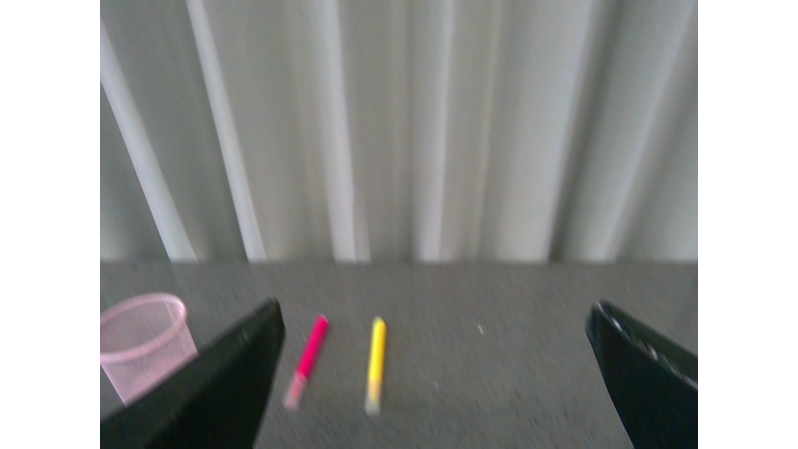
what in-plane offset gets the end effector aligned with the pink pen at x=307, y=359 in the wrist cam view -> left by 12.0cm; down by 29.2cm
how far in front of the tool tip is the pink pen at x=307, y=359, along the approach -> about 23.4cm
